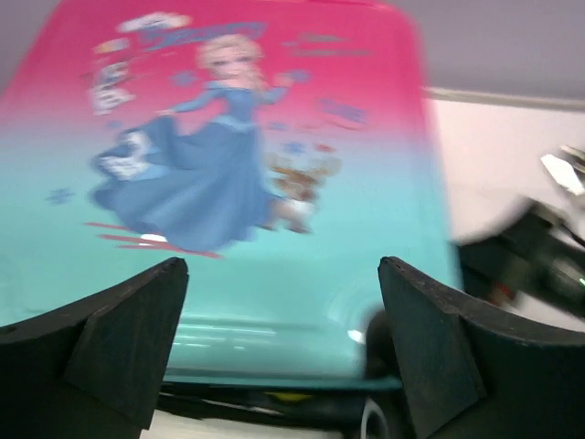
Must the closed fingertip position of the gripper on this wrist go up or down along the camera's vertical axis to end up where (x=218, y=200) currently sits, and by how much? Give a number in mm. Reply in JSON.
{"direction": "up", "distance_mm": 34}

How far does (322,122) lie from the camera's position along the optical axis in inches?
12.15

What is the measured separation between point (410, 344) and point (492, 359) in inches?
1.91

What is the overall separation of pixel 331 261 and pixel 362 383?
0.264 feet

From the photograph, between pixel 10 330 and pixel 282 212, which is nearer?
pixel 10 330

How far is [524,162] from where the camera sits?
0.59 m

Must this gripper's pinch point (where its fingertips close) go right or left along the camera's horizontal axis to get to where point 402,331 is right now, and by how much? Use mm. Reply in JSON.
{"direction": "right", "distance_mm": 43}

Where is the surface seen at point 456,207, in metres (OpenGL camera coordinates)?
(0.248, 0.027, -0.546)

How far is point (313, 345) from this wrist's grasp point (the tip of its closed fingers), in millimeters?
95

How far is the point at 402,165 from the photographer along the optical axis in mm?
292

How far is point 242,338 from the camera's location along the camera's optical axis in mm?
224

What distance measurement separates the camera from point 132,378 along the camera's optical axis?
0.345 feet

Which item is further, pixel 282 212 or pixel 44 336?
pixel 282 212

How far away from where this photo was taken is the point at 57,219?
25.7 centimetres

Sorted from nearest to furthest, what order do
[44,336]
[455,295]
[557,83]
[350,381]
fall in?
[44,336], [455,295], [350,381], [557,83]

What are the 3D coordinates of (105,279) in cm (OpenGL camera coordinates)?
(-12.7, -3.7, -23.9)

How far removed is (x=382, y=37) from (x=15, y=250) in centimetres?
37.3

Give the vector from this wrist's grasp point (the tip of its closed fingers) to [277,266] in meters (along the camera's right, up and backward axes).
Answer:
(-0.006, -0.013, -0.097)

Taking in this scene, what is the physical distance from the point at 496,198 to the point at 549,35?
265mm

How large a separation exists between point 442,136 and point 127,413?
62.9 cm

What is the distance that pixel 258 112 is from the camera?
1.019 ft

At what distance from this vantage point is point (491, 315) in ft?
0.28

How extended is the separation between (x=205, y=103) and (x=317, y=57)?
12.1 centimetres

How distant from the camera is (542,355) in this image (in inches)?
2.08

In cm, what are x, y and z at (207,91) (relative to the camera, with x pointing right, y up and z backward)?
(-7.9, 11.9, -32.0)

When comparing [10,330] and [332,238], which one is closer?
[10,330]

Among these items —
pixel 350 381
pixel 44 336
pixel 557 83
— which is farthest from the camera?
pixel 557 83
